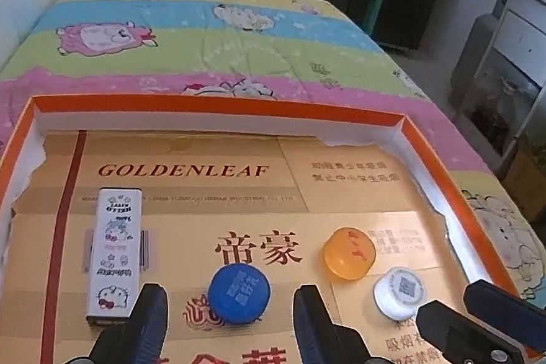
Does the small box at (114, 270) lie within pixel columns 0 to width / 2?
yes
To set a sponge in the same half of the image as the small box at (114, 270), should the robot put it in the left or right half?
left
